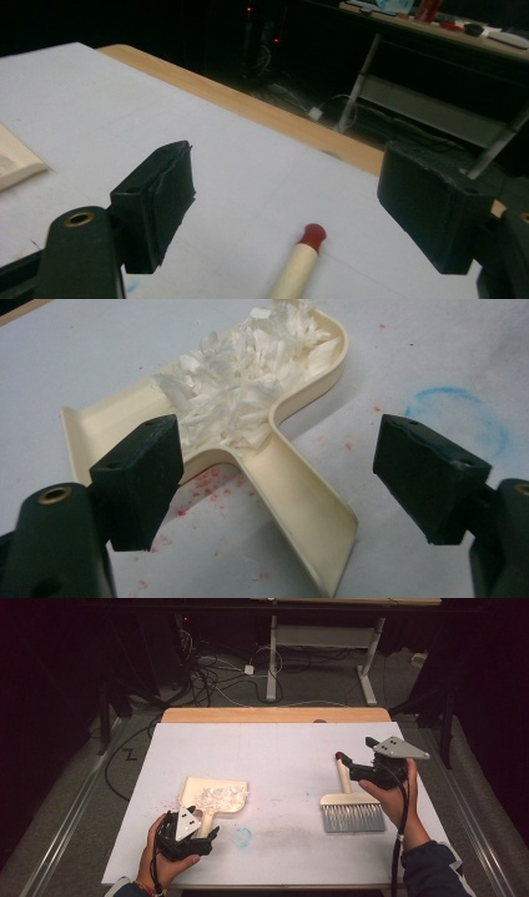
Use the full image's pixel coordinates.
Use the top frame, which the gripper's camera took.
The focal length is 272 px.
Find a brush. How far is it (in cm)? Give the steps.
Position in the image: (299, 262)
Opposite edges: (288, 258), (312, 271)
Apparent span = sqrt((312 - 288)^2 + (271 - 258)^2) = 27 px
True span ≈ 2.2 cm
Distance = focal length * true span / apparent span = 272 * 2.2 / 27 = 22.2 cm
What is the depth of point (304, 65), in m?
1.811
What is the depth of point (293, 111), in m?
1.762
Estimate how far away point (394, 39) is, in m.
1.332
